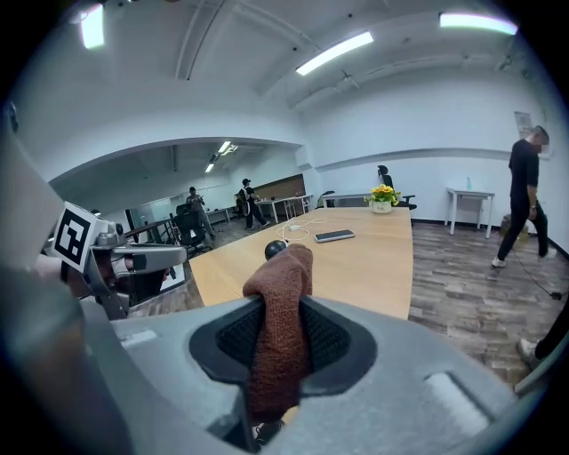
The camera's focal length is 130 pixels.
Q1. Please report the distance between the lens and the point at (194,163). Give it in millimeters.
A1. 5291 millimeters

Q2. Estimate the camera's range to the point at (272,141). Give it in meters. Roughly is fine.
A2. 2.66 meters

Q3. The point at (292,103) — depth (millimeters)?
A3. 2677 millimeters

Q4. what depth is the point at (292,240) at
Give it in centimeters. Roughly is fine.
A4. 62 centimeters

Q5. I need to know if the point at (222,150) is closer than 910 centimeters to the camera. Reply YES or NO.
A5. YES

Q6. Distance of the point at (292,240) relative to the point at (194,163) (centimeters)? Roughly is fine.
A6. 716 centimeters

